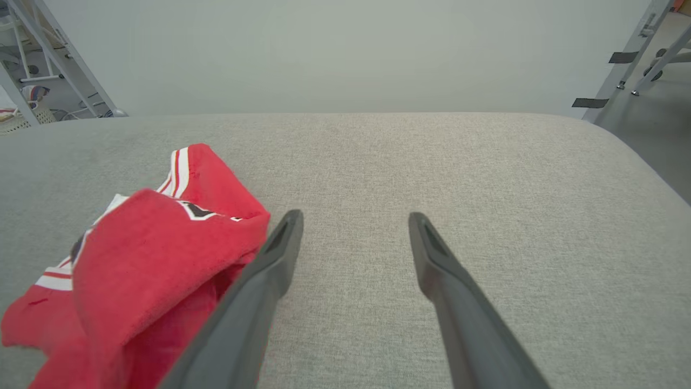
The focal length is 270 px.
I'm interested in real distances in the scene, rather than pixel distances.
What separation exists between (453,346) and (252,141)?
1.092 ft

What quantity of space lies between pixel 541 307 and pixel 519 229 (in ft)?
0.222

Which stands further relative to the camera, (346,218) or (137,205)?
(346,218)

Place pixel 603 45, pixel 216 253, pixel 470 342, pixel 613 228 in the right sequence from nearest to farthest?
1. pixel 470 342
2. pixel 216 253
3. pixel 613 228
4. pixel 603 45

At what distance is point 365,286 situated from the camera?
201mm

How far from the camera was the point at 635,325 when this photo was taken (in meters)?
0.175

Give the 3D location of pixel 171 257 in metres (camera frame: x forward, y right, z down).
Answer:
(0.124, -0.082, 0.031)

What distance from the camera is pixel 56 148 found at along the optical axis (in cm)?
37.0

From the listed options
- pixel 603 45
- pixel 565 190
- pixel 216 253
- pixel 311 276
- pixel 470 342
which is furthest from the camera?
pixel 603 45

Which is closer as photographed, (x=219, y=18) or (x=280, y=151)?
(x=280, y=151)

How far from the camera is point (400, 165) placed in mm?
294

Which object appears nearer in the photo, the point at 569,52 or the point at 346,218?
the point at 346,218

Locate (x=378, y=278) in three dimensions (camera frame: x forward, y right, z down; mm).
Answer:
(204, 26, 66)

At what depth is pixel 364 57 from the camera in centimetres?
52.7

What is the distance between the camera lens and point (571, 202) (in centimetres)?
25.1

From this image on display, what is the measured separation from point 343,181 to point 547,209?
7.76 inches

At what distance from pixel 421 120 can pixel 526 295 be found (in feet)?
0.860

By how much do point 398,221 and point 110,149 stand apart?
0.392m

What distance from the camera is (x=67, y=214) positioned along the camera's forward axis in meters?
0.269

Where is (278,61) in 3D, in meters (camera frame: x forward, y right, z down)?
(0.556, -0.139, -0.278)

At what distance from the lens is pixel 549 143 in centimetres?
32.2

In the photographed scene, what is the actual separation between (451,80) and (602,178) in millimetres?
339

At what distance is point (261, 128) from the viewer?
37.2cm
